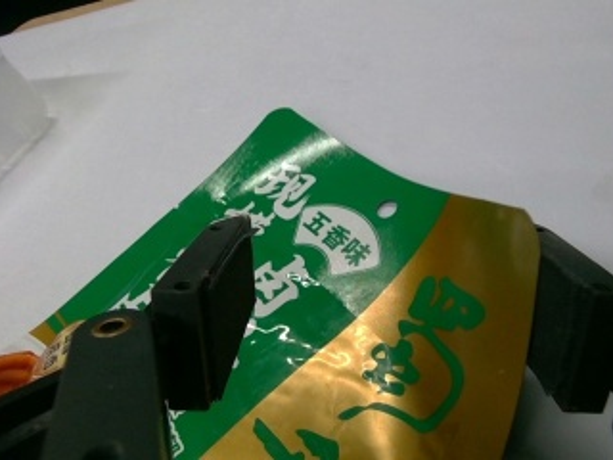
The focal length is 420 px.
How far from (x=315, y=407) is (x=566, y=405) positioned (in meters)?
0.063

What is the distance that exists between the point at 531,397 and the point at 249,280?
81 millimetres

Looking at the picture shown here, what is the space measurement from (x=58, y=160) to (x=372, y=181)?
233 millimetres

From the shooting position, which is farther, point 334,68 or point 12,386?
point 334,68

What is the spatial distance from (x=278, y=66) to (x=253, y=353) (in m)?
0.180

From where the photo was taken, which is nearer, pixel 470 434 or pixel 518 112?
pixel 470 434

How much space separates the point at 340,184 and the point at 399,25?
0.124 m

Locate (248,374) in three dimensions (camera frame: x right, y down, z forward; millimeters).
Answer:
(-18, 45, 130)

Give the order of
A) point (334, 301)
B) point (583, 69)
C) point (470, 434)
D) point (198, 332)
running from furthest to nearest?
1. point (583, 69)
2. point (334, 301)
3. point (470, 434)
4. point (198, 332)

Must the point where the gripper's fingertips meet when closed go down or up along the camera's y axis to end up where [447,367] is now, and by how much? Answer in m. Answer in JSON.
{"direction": "down", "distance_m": 0.027}

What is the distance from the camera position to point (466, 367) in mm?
104

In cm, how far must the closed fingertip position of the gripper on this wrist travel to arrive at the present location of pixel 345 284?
2.4

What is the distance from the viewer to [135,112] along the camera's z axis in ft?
0.933

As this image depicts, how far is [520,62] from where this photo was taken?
0.573ft

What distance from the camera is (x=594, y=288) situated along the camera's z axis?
0.068 meters

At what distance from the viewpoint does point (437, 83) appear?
186 millimetres

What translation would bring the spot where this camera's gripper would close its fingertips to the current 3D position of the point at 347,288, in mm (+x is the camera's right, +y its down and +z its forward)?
(-3, 10, 20)

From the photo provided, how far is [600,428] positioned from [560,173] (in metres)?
0.080

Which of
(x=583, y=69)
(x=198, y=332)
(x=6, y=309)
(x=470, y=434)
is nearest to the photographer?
(x=198, y=332)

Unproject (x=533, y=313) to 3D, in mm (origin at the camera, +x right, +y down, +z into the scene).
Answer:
(48, 17, 84)

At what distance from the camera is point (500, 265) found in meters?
0.098

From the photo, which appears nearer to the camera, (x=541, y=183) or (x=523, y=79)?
(x=541, y=183)

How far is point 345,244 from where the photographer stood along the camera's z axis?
14.2 cm

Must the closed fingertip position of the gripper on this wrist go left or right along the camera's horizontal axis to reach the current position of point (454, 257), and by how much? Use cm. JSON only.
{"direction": "right", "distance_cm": 2.7}

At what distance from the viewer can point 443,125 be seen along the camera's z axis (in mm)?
169

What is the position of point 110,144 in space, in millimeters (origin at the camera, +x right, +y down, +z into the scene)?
(-123, -54, 270)

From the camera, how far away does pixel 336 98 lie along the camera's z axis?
0.686ft
